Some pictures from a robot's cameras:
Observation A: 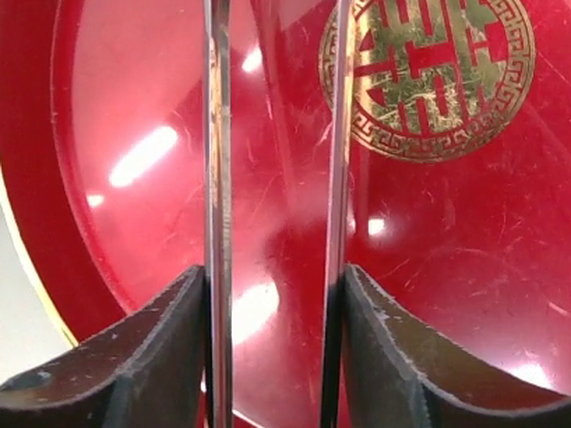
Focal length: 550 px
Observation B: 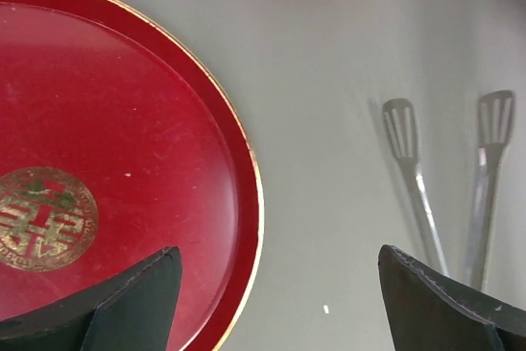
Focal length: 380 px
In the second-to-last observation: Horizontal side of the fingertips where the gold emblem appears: right
